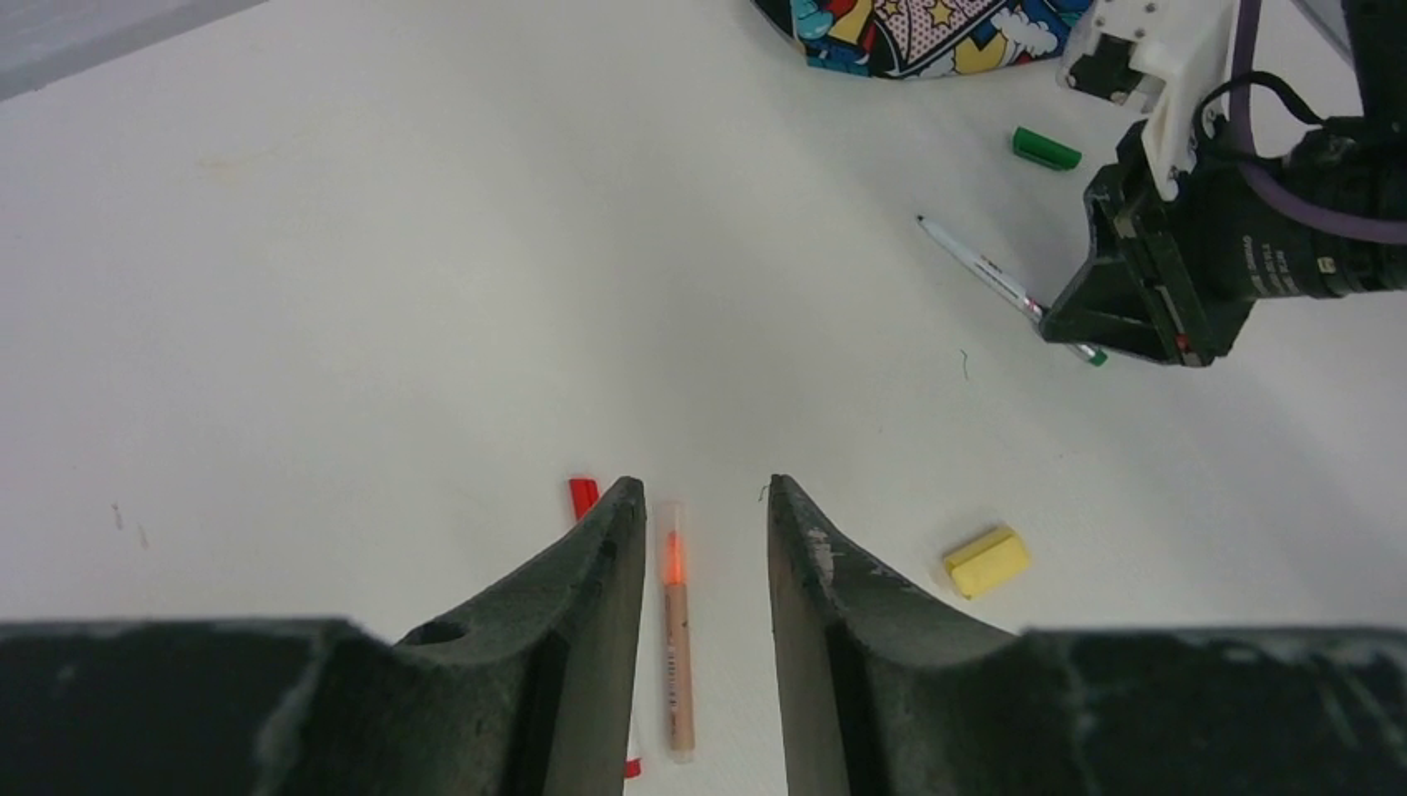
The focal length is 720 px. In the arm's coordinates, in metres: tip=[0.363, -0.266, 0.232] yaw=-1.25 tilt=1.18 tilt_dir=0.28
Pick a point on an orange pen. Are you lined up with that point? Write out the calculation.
Orange pen: at (671, 513)
Where the gripper would land if lowered vertically: (674, 563)
Offset right in the picture: about -0.001 m
Offset up in the picture: about 0.025 m
Picture right, in the arm's axes = (cos(yaw), sin(yaw)) = (cos(-1.25), sin(-1.25)) = (0.315, -0.949)
Picture up, in the arm's axes = (-sin(yaw), cos(yaw)) = (0.949, 0.315)
Move = offset right * picture right + offset up * picture up = -0.001 * (0.315, -0.949) + 0.025 * (0.949, 0.315) = (0.023, 0.009) m
New position = tip + move = (0.363, -0.266) + (0.023, 0.009) = (0.386, -0.257) m
Length of the move = sqrt(0.023^2 + 0.009^2) = 0.025 m
Lined up (within 0.02 m)? 0.025 >= 0.02, so no
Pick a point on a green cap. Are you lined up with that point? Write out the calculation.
Green cap: at (1032, 148)
Where the gripper would land if lowered vertically: (674, 563)
Offset right in the picture: about 0.214 m
Offset up in the picture: about 0.242 m
Picture right, in the arm's axes = (cos(yaw), sin(yaw)) = (cos(-1.25), sin(-1.25)) = (0.315, -0.949)
Picture up, in the arm's axes = (-sin(yaw), cos(yaw)) = (0.949, 0.315)
Move = offset right * picture right + offset up * picture up = 0.214 * (0.315, -0.949) + 0.242 * (0.949, 0.315) = (0.297, -0.127) m
New position = tip + move = (0.363, -0.266) + (0.297, -0.127) = (0.660, -0.393) m
Length of the move = sqrt(0.297^2 + (-0.127)^2) = 0.323 m
Lined up (within 0.02 m)? 0.323 >= 0.02, so no
